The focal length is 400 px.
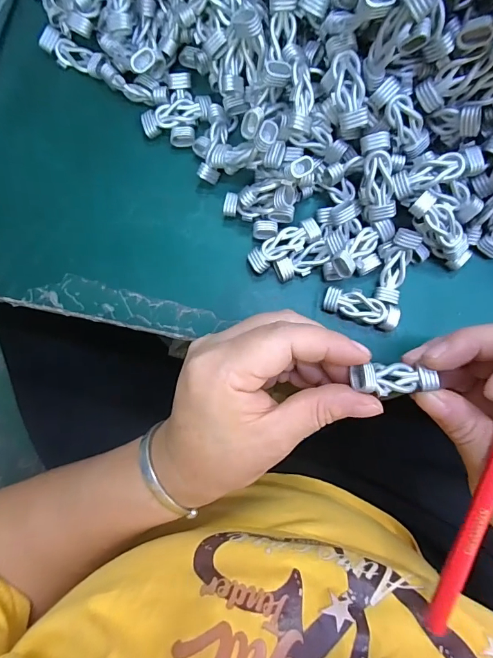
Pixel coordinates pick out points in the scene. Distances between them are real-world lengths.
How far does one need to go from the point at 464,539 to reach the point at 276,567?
85 mm

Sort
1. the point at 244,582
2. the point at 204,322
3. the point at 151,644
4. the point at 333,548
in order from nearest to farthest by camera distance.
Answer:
the point at 151,644
the point at 244,582
the point at 333,548
the point at 204,322

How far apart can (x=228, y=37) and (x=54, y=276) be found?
17.4 centimetres

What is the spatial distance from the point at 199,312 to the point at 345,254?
0.095 m

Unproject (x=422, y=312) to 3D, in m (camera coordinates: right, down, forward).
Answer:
(0.110, -0.010, 0.248)

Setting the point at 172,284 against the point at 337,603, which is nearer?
the point at 337,603

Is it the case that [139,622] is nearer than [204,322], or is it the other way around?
[139,622]

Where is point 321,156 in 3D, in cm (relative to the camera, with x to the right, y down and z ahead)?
(4.5, -10.3, 23.6)

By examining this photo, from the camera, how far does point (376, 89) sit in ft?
0.681

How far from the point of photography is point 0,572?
8.21 inches

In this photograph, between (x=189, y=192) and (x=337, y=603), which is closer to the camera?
(x=337, y=603)

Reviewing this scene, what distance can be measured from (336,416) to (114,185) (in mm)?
200

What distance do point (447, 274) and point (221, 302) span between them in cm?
14.3

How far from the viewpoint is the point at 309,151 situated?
0.239 metres

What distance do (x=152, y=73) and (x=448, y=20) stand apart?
6.48 inches

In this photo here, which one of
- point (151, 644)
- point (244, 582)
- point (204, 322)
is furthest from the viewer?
point (204, 322)

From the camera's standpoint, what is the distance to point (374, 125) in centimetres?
22.0

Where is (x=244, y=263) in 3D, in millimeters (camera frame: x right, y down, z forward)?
(-1, -41, 249)

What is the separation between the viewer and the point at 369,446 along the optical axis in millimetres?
359

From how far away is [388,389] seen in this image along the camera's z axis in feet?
0.639

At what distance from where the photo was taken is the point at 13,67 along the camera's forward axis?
263mm

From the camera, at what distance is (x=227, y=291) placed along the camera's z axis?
0.821ft

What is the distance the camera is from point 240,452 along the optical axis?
0.591ft
